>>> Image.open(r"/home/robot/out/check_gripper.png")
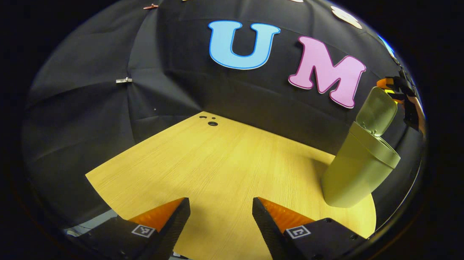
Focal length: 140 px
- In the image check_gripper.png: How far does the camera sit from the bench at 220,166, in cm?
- approximately 42.6 cm
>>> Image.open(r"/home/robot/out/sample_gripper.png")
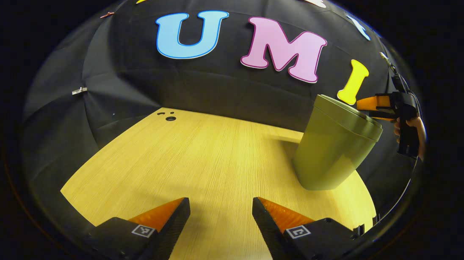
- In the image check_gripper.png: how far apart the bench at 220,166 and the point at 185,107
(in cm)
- approximately 51.1 cm
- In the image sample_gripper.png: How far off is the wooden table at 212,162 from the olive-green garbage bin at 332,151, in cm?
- approximately 35.4 cm
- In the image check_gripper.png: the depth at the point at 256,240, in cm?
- approximately 19.8 cm
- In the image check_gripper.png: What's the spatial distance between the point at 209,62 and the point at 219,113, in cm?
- approximately 33.7 cm
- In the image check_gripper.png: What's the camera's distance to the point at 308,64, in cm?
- approximately 46.5 cm
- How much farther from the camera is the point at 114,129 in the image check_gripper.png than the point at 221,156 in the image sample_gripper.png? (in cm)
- 10.7 cm
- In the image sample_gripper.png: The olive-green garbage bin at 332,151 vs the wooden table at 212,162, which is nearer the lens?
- the olive-green garbage bin
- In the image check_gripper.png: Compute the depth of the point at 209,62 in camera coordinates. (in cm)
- approximately 59.5 cm
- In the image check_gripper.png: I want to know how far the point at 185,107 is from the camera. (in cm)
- approximately 76.7 cm
